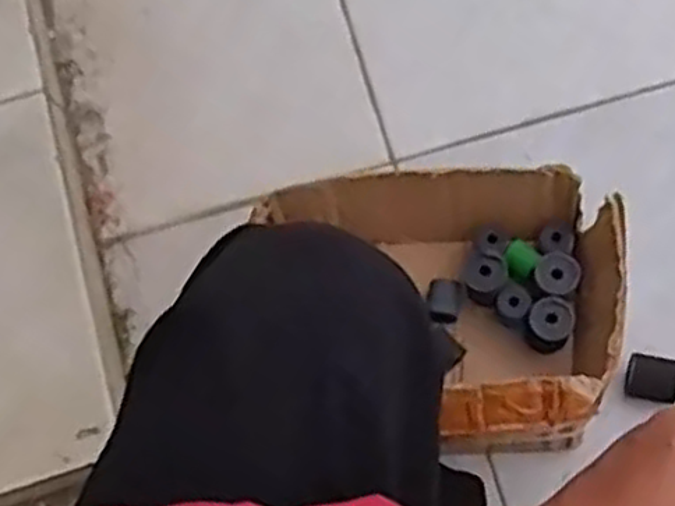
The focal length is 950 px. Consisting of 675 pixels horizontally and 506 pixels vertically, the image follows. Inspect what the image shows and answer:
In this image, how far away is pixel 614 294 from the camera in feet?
2.808

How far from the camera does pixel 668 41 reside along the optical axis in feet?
3.433

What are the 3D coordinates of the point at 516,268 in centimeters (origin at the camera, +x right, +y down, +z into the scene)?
(17.8, 1.5, 92.5)

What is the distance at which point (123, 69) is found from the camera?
1.147 m

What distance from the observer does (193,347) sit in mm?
496

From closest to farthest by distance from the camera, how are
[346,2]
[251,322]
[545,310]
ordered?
[251,322] → [545,310] → [346,2]

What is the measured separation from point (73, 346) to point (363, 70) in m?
0.429

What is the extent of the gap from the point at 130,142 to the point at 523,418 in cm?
55.7

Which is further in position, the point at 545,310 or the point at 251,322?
the point at 545,310

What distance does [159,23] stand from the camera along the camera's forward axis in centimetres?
117.0

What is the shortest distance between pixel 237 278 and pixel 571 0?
2.417ft

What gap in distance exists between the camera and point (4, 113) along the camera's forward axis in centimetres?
107.3

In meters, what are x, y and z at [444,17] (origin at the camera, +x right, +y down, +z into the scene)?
(0.127, -0.274, 1.115)

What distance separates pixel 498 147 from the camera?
40.70 inches

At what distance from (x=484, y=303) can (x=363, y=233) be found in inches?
5.56

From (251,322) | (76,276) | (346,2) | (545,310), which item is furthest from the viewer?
(346,2)

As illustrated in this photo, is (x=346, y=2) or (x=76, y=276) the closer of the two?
(x=76, y=276)

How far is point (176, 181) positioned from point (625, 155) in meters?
0.488

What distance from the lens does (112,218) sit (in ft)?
3.498

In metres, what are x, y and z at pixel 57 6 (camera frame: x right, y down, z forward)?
(-0.309, -0.280, 1.180)

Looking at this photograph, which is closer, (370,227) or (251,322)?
(251,322)

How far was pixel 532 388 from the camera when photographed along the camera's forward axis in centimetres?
79.4

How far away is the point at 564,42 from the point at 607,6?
69mm
